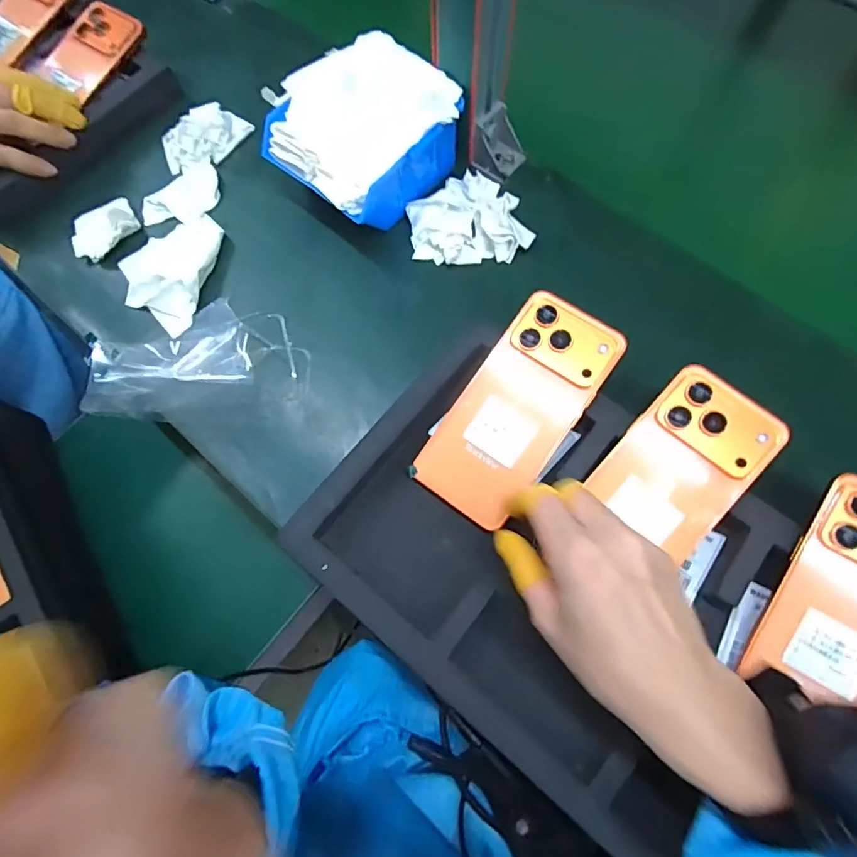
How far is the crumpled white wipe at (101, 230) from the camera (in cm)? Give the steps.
Edges: (72, 248), (134, 212)
Actual size across the view: about 6.5 cm
Size in the image = sqrt((134 - 72)^2 + (248 - 212)^2) = 72 px
Focal length: about 500 px
Distance from the camera = focal length * actual size / size in the image = 500 * 6.5 / 72 = 45.1 cm
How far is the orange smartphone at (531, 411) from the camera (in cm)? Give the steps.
Edges: (586, 312), (450, 505)
Actual size across the view: about 16.5 cm
Size in the image = sqrt((586 - 450)^2 + (505 - 312)^2) = 236 px
Distance from the camera = focal length * actual size / size in the image = 500 * 16.5 / 236 = 35.0 cm
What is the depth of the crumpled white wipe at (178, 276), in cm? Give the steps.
Edges: (206, 215), (137, 309)
Actual size across the view: about 10.3 cm
Size in the image = sqrt((206 - 137)^2 + (309 - 215)^2) = 117 px
Distance from the camera = focal length * actual size / size in the image = 500 * 10.3 / 117 = 44.0 cm
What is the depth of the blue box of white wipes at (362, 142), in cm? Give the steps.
Edges: (290, 74), (442, 182)
Actual size across the view: about 16.2 cm
Size in the image = sqrt((442 - 290)^2 + (182 - 74)^2) = 186 px
Distance from the camera = focal length * actual size / size in the image = 500 * 16.2 / 186 = 43.5 cm
